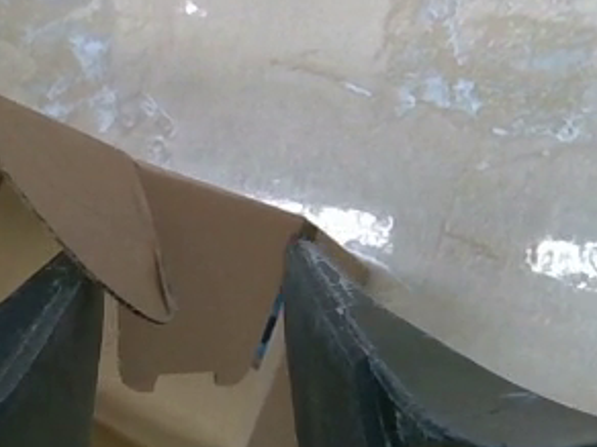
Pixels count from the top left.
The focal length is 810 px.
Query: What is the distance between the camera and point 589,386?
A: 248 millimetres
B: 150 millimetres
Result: A: 248 millimetres
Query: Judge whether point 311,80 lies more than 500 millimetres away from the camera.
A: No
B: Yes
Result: A: No
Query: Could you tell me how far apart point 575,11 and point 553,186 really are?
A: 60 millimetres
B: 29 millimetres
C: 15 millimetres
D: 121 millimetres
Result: A: 60 millimetres
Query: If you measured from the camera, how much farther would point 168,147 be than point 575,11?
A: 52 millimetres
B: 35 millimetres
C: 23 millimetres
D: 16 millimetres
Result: A: 52 millimetres
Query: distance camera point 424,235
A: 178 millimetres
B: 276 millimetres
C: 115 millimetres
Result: B: 276 millimetres
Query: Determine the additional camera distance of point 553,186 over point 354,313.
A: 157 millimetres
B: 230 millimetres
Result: A: 157 millimetres
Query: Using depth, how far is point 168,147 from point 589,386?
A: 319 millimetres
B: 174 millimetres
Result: B: 174 millimetres
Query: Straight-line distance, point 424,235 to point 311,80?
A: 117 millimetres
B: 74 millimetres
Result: B: 74 millimetres
